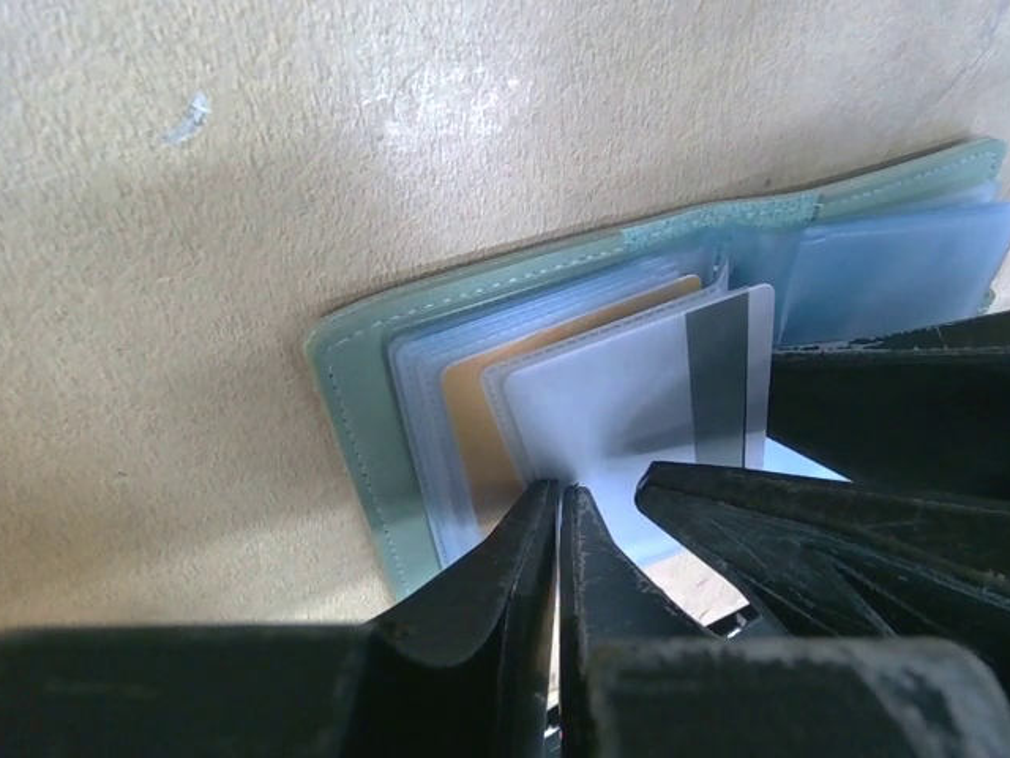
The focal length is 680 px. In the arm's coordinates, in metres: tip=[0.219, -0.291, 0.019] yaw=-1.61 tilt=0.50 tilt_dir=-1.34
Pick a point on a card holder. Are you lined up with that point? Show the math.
Card holder: at (351, 338)
Spot straight below the gripper: (534, 456)
Offset right in the image ≈ -0.033 m
Offset up in the image ≈ 0.048 m
Image right, in the arm's axes = (cos(yaw), sin(yaw)) = (cos(-1.61), sin(-1.61)) = (-0.039, -0.999)
Image up, in the arm's axes = (-sin(yaw), cos(yaw)) = (0.999, -0.039)
Move = offset right × image right + offset up × image up = -0.033 × (-0.039, -0.999) + 0.048 × (0.999, -0.039) = (0.049, 0.031) m
Goal = tip + move = (0.219, -0.291) + (0.049, 0.031) = (0.268, -0.260) m
Length of the move = √(0.049² + 0.031²) = 0.058 m
Lined up (within 0.02 m)? 0.058 ≥ 0.02, so no
